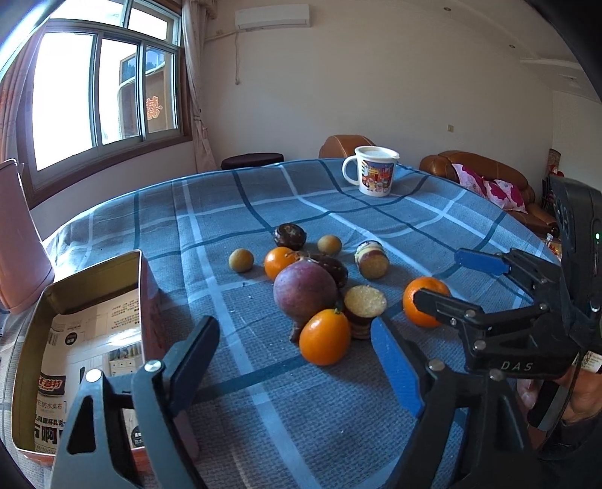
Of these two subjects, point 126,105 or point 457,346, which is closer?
point 457,346

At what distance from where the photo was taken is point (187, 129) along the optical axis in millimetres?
1899

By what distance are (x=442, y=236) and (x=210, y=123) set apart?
8.674 ft

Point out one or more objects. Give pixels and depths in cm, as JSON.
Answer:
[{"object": "oval orange kumquat", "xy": [324, 336], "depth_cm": 13.8}]

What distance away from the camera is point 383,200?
452 millimetres

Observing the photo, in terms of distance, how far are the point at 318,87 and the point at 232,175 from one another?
2.242 meters

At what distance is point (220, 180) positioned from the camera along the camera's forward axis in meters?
0.422

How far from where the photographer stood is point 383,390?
129 millimetres

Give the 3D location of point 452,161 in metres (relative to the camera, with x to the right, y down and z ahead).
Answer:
(1.779, -1.080, 1.964)

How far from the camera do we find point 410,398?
6.3 centimetres

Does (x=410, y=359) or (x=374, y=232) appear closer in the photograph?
(x=410, y=359)

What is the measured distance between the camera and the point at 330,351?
0.451 ft

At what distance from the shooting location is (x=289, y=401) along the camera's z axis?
0.126 meters

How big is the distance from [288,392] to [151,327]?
10.6 cm

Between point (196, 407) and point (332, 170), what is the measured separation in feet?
1.689

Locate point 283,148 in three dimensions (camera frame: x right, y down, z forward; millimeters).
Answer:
(-119, -1198, 2330)

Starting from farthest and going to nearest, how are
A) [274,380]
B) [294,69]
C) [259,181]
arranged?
[294,69] > [259,181] > [274,380]

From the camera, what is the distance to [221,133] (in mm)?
2226
